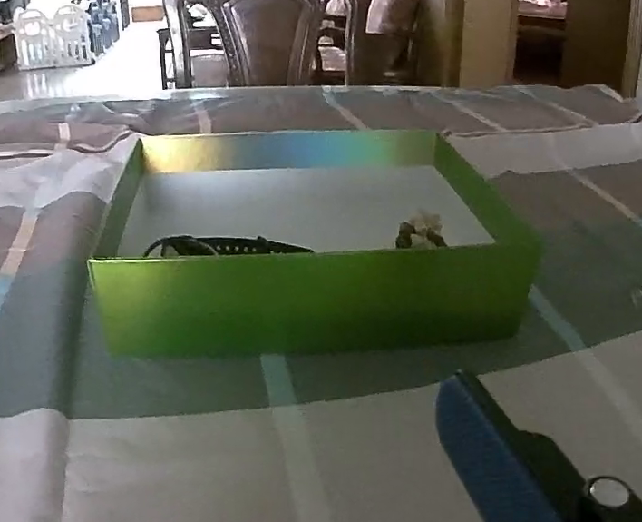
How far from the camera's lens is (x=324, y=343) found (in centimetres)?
34.6

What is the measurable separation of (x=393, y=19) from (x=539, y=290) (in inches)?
100.89

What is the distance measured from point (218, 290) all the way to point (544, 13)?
518.7 cm

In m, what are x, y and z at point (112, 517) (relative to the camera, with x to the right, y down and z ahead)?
(-0.094, 0.125, 0.234)

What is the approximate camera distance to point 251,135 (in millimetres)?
478

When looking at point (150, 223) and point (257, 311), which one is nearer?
point (257, 311)

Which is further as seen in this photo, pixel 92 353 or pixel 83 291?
pixel 83 291

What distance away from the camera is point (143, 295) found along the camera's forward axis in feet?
1.009

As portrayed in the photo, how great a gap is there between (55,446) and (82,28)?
16.329 ft

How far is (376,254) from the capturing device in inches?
12.51

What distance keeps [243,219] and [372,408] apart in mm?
213

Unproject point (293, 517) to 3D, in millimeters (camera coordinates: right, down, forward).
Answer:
(-9, 123, 248)

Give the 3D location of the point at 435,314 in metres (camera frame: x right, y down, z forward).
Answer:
(0.073, 0.034, 0.348)

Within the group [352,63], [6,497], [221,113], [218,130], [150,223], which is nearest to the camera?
[6,497]

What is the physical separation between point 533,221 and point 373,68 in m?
2.461

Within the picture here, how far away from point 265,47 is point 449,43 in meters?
1.494

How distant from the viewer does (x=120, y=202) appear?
382 mm

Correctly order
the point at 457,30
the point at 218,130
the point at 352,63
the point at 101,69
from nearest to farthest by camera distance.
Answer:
1. the point at 218,130
2. the point at 352,63
3. the point at 457,30
4. the point at 101,69

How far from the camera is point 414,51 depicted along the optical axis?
9.069 feet

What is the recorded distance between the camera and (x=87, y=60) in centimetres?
442.5

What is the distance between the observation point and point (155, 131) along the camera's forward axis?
2.226 feet

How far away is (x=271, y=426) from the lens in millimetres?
298
